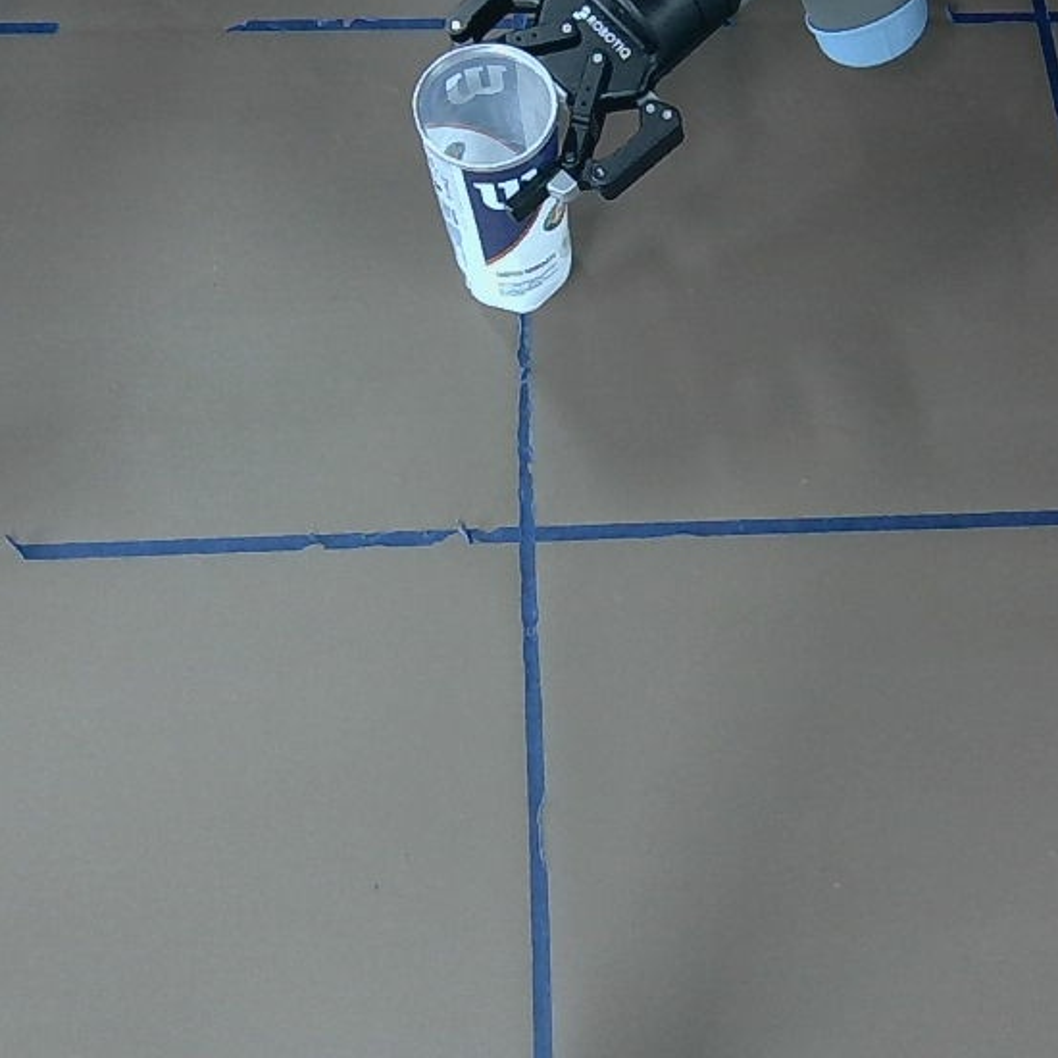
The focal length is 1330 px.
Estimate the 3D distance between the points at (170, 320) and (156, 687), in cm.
24.3
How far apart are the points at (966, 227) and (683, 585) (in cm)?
33.1
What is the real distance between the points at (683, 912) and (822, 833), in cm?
9.2
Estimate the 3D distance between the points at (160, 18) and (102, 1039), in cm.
67.7
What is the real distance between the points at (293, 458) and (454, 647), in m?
0.161
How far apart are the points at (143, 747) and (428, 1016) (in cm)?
22.4
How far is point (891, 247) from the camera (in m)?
0.931
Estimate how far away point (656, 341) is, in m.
0.892
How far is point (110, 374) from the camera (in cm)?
86.9
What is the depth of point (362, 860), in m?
0.752
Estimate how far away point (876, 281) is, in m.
0.921
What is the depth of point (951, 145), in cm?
96.8
